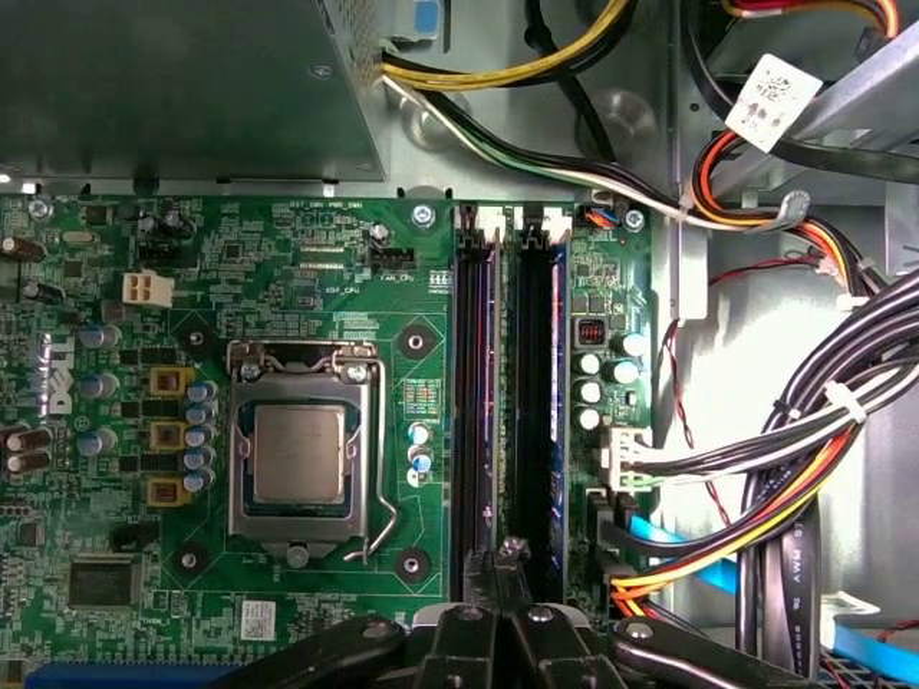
### Printing this photo line by line beginning at the top, would the square metal processor socket at (297, 441) start printing later than the white tag at (777, 94)?
Yes.

### Would the white tag at (777, 94) need a longer hook than the square metal processor socket at (297, 441) to pull it in to the camera?
No.

### From the camera's view, which way should the white tag at (777, 94) be slid if it is meant to get closer to the square metal processor socket at (297, 441) sideways: left or right?
Left.

### To move the white tag at (777, 94) onto the spot of the square metal processor socket at (297, 441) by the shortest path, which way does it go in the image, left or right?
Left.

### If a horizontal line swept down the image from its top edge, which would it touch first, the square metal processor socket at (297, 441) or the white tag at (777, 94)?
The white tag.

### If an object at the centre and the green motherboard at (196, 345) were listed from right to left, would the green motherboard at (196, 345) be listed after or before the centre object?
After.

